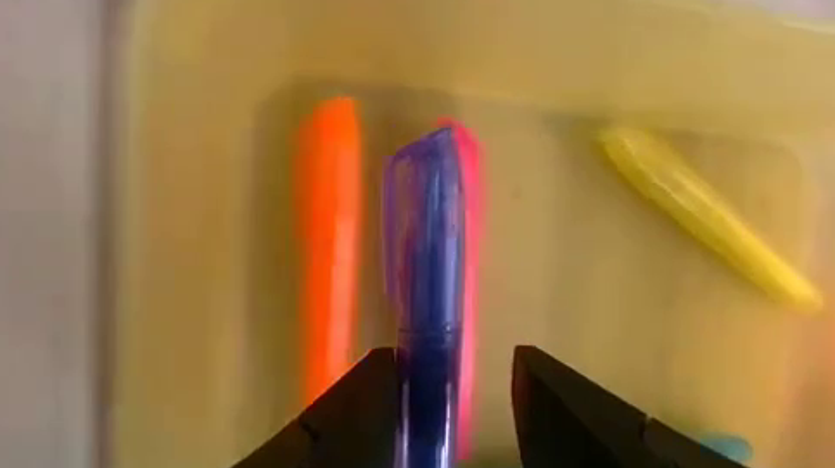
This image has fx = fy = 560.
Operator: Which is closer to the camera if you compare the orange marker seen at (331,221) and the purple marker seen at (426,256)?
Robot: The purple marker sits closer.
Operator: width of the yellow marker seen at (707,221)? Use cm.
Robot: 1.4 cm wide.
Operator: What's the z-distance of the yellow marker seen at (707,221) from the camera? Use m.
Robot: Roughly 0.156 m from the viewpoint.
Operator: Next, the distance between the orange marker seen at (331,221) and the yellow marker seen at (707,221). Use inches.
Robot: It comes to 4.1 in.
